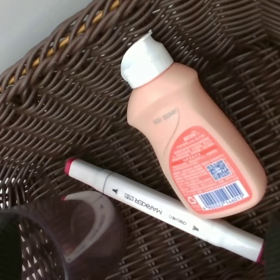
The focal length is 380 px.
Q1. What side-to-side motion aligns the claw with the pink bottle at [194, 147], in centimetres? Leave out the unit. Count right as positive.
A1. 3.2

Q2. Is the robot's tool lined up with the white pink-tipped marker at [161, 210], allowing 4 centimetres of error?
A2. no

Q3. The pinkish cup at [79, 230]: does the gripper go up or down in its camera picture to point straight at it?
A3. down

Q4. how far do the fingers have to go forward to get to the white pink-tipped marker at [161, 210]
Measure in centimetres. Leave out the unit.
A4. 12.0

